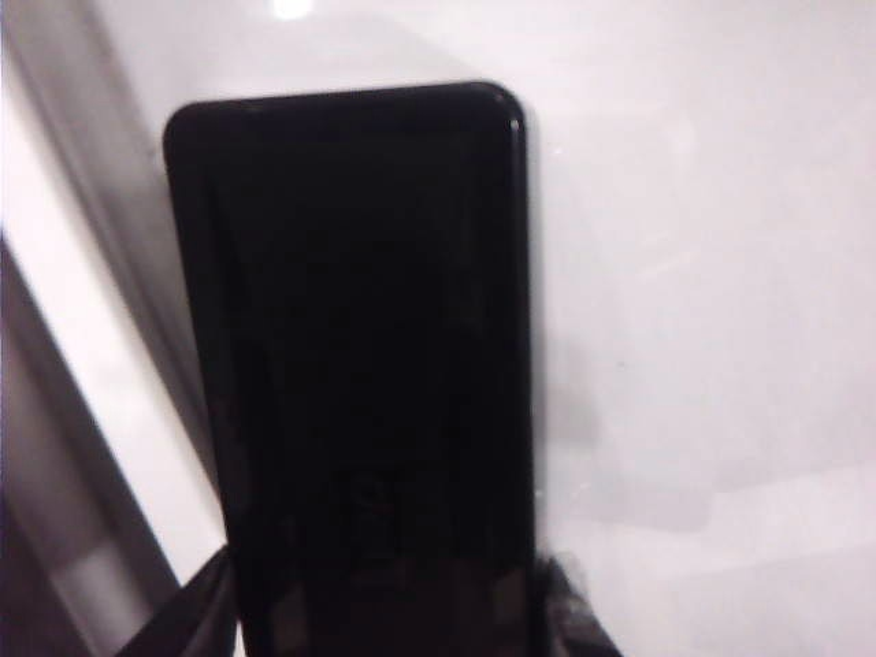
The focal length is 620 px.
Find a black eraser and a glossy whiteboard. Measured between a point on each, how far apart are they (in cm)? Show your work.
Black eraser: pixel (363, 368), depth: about 9.9 cm
Glossy whiteboard: pixel (713, 247), depth: about 9.9 cm
Offset in the image plane: about 5.9 cm
Depth offset = 9.9 - 9.9 = 0.0 cm
Straight-line distance = sqrt(offset in the image plane^2 + depth offset^2) = sqrt(5.9^2 + 0.0^2) = 5.9 cm
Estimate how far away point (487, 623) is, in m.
0.11
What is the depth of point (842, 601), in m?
0.11
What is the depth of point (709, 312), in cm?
10.2
